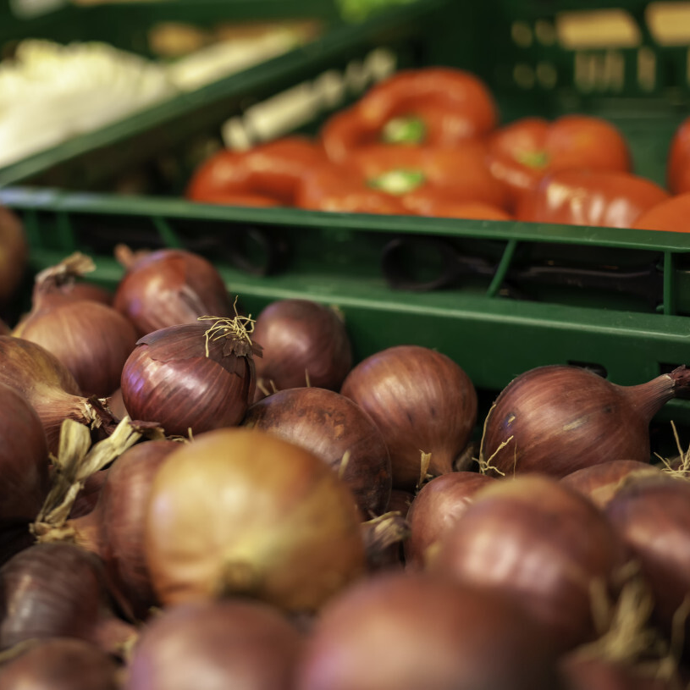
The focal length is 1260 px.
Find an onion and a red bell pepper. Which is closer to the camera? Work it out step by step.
Onion: pixel (576, 418), depth: about 47.0 cm
Red bell pepper: pixel (590, 198), depth: about 66.2 cm
Compare the depths: 47.0 < 66.2
Closer to the camera: onion
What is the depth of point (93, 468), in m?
0.455
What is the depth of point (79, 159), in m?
0.753
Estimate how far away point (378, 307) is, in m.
0.572
